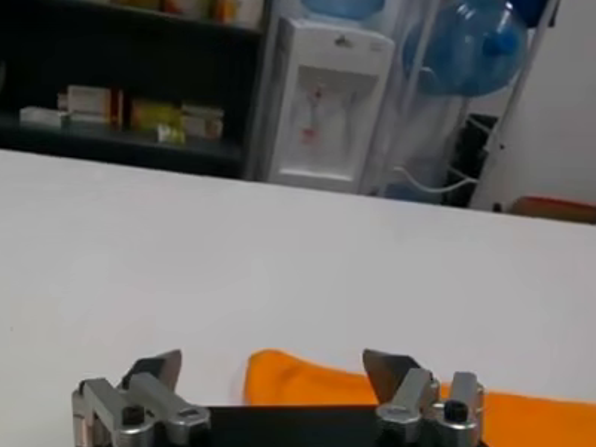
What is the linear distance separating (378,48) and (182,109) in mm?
678

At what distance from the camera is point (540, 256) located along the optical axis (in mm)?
467

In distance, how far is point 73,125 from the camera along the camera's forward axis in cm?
153.7

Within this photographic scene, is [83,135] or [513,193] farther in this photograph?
[513,193]

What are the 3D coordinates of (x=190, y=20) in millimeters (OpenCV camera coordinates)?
(-308, -581, 1398)

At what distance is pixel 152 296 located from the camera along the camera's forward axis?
296mm

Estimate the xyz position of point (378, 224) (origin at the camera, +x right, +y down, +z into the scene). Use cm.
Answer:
(7.3, 0.2, 45.8)

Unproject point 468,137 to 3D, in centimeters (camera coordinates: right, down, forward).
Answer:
(62.9, -31.7, 188.4)

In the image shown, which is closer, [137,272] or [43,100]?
[137,272]

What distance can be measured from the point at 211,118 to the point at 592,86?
1468 millimetres

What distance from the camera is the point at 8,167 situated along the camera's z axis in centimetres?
41.7

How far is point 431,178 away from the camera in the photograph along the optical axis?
204.7 centimetres

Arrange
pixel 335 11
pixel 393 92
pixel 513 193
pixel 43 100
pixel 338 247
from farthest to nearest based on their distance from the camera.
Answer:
pixel 513 193 > pixel 393 92 > pixel 43 100 > pixel 335 11 > pixel 338 247

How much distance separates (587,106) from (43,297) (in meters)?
2.226

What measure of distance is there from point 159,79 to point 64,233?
4.867 ft

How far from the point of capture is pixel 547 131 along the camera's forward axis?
2.049 metres

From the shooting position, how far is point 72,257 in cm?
31.4

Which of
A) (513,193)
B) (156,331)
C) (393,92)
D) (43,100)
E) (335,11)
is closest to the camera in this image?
(156,331)

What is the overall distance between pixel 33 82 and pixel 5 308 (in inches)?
64.97

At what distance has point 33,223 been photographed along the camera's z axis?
342mm

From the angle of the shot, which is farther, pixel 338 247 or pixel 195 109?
pixel 195 109

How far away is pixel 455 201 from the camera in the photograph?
1.854 meters

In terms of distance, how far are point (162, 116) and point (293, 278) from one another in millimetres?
1446
